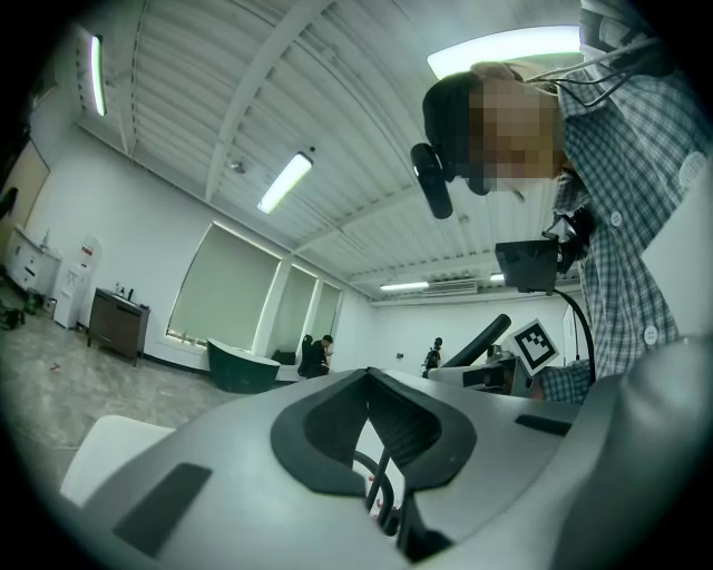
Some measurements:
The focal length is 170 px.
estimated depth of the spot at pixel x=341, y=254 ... 12.5ft
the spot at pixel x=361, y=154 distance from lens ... 5.5ft
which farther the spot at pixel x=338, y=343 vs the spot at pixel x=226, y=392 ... The spot at pixel x=338, y=343
